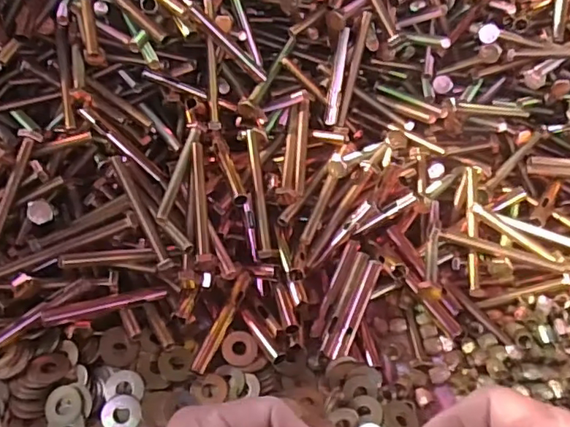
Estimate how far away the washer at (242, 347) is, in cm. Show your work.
Edge pixels: (220, 349), (258, 349)
Actual size ~ 2.6 cm
Apparent size = 258 - 220 = 38 px
Focal length ~ 550 px
Depth = focal length * actual size / apparent size = 550 * 2.6 / 38 = 37.6 cm
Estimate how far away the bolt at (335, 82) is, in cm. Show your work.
Edge pixels: (343, 27), (330, 125)
Actual size ~ 8.6 cm
Apparent size = sqrt((343 - 330)**2 + (125 - 27)**2) = 99 px
Depth = focal length * actual size / apparent size = 550 * 8.6 / 99 = 47.8 cm
